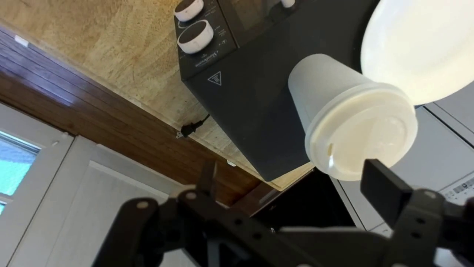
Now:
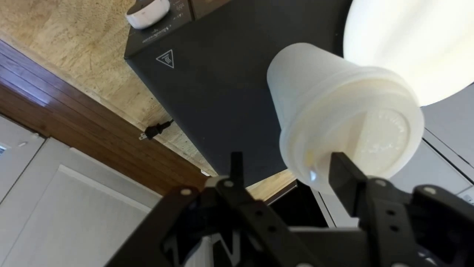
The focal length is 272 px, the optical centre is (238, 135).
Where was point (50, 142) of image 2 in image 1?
[79, 139]
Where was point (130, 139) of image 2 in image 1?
[151, 133]
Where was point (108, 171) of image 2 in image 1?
[133, 164]
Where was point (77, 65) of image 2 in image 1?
[122, 76]
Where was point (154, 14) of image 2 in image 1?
[203, 42]
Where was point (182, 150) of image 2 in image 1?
[212, 144]
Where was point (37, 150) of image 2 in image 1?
[68, 148]
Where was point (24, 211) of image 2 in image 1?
[63, 204]
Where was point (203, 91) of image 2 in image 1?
[244, 101]
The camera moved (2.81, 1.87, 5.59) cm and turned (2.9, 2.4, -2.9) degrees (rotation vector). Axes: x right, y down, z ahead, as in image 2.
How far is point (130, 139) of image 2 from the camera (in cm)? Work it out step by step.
In image 1: (151, 133)
Lens distortion: small
Without the rotation = (151, 133) rotated by (-2.9, -2.4, 2.9) degrees = (138, 142)
Shift in x = 138 − 130 = 8 px, too small to triangulate
Depth ≈ 152.4 cm
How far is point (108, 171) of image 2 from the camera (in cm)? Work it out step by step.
In image 1: (133, 164)
Lens distortion: small
Without the rotation = (133, 164) rotated by (-2.9, -2.4, 2.9) degrees = (117, 173)
Shift in x = 117 − 108 = 9 px, too small to triangulate
Depth ≈ 160.3 cm
